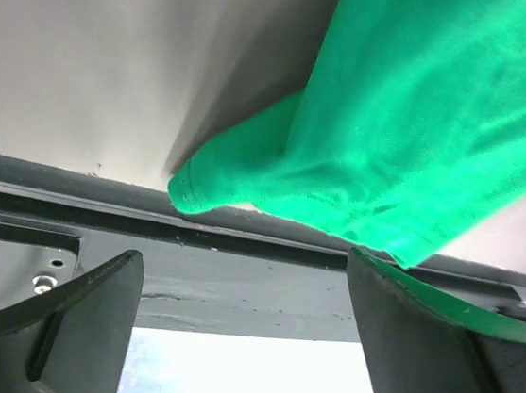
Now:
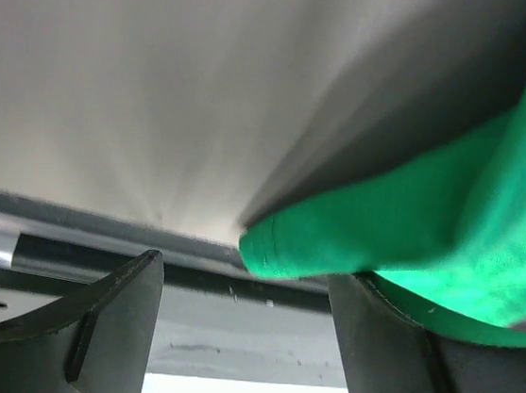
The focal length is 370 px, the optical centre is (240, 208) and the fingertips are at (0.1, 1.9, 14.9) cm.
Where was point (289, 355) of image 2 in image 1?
[243, 302]
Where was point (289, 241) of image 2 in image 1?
[202, 177]
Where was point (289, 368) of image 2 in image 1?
[247, 317]
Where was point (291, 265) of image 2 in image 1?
[202, 198]
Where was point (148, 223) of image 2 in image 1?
[95, 176]
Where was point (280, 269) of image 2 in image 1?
[195, 202]
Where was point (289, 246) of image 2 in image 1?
[200, 182]
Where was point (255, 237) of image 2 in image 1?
[178, 179]
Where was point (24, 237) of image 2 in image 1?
out of view
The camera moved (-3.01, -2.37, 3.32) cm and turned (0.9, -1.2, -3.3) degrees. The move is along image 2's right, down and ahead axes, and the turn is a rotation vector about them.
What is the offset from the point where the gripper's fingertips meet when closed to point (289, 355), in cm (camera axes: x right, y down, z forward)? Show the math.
Match in image 1: (243, 302)
Lens distortion: small
Corrected for the turn = (243, 302) rotated by (-0.9, 1.2, 3.3) degrees = (245, 308)
Disparity in y = 308 - 355 = -47 px
Pixels from centre = 308 - 208 = 100 px
Depth = (focal length × move down - pixels from centre × move ahead) / disparity = (370 × (-2.37) - 100 × 3.32) / (-47) = (-876.9 - 332) / (-47) = -1208.9 / (-47) = 25.7 cm
Right of the camera = (x - centre x) × depth / focal length = (289 - 240) × 25.7 / 370 = 3.4 cm
Down from the camera = (y - centre y) × depth / focal length = (355 - 208) × 25.7 / 370 = 10.2 cm
From the fingertips = (right, down, depth) - fingertips = (3.4, 10.2, 25.7) - (0.1, 1.9, 14.9) = (3.3, 8.3, 10.8) cm
Would the fingertips close on that exact spot? no
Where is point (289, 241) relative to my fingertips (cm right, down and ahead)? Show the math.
Match in image 1: (202, 177)
Lens distortion: small
Corrected for the turn = (202, 177) rotated by (-0.9, 1.2, 3.3) degrees = (212, 181)
Disparity in x = 212 - 289 = -77 px
Pixels from centre = 212 - 240 = -28 px
Depth = (focal length × move right - pixels from centre × move ahead) / disparity = (370 × (-3.01) - (-28) × 3.32) / (-77) = (-1113.7 - (-92.96)) / (-77) = -1020.74 / (-77) = 13.3 cm
Right of the camera = (x - centre x) × depth / focal length = (289 - 240) × 13.3 / 370 = 1.8 cm
Down from the camera = (y - centre y) × depth / focal length = (241 - 208) × 13.3 / 370 = 1.2 cm
From the fingertips = (right, down, depth) - fingertips = (1.8, 1.2, 13.3) - (0.1, 1.9, 14.9) = (1.7, -0.7, -1.6) cm
Would the fingertips close on that exact spot? maybe
